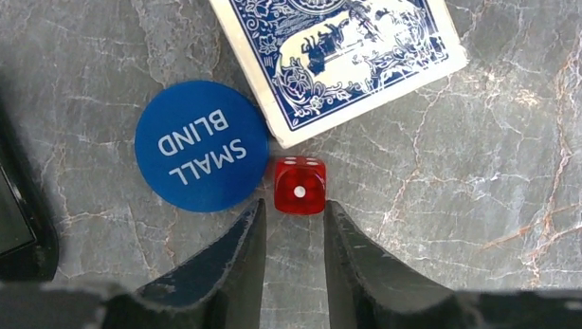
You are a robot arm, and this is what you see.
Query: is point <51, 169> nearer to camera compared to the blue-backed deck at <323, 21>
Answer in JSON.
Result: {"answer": false}
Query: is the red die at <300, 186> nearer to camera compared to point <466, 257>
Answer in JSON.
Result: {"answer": true}
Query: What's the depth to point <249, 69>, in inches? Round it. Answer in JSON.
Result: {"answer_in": 5}
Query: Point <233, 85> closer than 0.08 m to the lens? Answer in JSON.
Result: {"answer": false}
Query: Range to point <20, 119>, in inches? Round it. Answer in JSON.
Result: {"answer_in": 6}
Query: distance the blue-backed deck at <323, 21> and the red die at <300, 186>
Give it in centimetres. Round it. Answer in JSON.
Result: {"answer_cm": 5}
